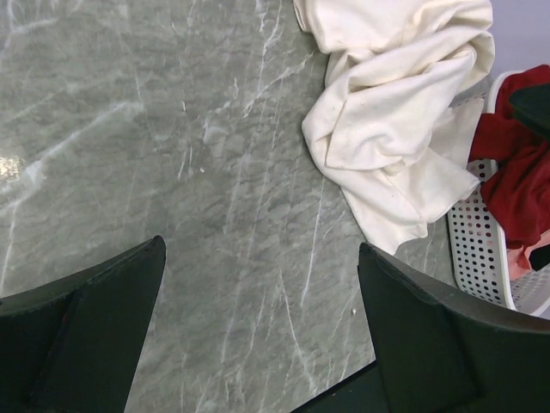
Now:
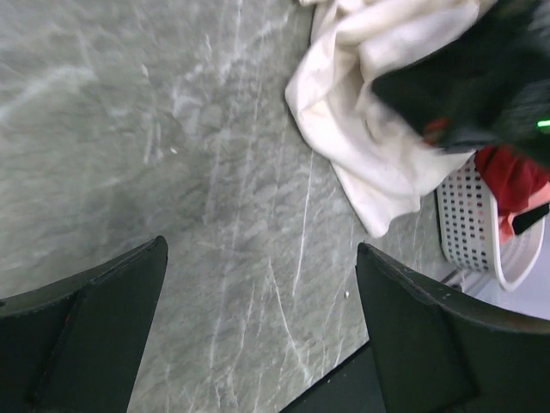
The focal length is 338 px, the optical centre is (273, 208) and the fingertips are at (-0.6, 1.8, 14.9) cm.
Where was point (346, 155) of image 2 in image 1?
[355, 181]
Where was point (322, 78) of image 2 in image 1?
[336, 114]
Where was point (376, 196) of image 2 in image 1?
[384, 221]
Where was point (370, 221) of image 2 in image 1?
[377, 242]
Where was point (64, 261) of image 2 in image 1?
[109, 253]
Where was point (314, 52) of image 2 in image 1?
[329, 92]
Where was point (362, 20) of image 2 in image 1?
[369, 67]
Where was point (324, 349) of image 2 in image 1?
[330, 362]
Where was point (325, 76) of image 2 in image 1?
[338, 112]
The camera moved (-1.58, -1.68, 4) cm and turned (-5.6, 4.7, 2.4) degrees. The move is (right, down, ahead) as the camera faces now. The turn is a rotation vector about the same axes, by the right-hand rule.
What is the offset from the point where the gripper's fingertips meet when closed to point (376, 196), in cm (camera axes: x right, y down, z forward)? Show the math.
Match in image 1: (384, 221)
Lens distortion: small
With the camera's turn undone = (384, 221) rotated by (5.6, -4.7, -2.4) degrees = (354, 184)
Shift in x = 354 - 376 = -22 px
Pixels from centre = 354 - 273 = 81 px
Depth = (focal length × move right - pixels from centre × move ahead) / shift = (338 × (-1.58) - 81 × 4) / (-22) = (-534.04 - 324) / (-22) = -858.04 / (-22) = 39.0 cm
Right of the camera = (x - centre x) × depth / focal length = (376 - 273) × 39.0 / 338 = 11.9 cm
Down from the camera = (y - centre y) × depth / focal length = (196 - 208) × 39.0 / 338 = -1.4 cm
From the fingertips = (right, down, depth) - fingertips = (11.9, -1.4, 39.0) - (-0.6, 1.8, 14.9) = (12.5, -3.2, 24.1) cm
Would the fingertips close on that exact spot? no
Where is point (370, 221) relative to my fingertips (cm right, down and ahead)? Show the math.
Match in image 1: (377, 242)
Lens distortion: small
With the camera's turn undone = (377, 242) rotated by (5.6, -4.7, -2.4) degrees = (348, 205)
Shift in x = 348 - 370 = -22 px
Pixels from centre = 348 - 273 = 75 px
Depth = (focal length × move right - pixels from centre × move ahead) / shift = (338 × (-1.58) - 75 × 4) / (-22) = (-534.04 - 300) / (-22) = -834.04 / (-22) = 37.9 cm
Right of the camera = (x - centre x) × depth / focal length = (370 - 273) × 37.9 / 338 = 10.9 cm
Down from the camera = (y - centre y) × depth / focal length = (221 - 208) × 37.9 / 338 = 1.5 cm
From the fingertips = (right, down, depth) - fingertips = (10.9, 1.5, 37.9) - (-0.6, 1.8, 14.9) = (11.5, -0.3, 23.0) cm
Would the fingertips close on that exact spot? no
